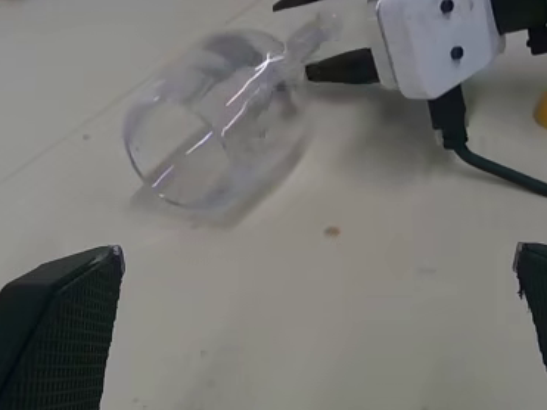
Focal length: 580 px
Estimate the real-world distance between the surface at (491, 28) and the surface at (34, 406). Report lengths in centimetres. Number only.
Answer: 25.1
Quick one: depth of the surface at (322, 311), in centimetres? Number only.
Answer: 22.3
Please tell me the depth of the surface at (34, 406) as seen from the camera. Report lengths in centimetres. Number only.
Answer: 6.7
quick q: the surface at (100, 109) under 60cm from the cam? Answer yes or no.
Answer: yes
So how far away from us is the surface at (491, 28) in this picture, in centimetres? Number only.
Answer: 25.9
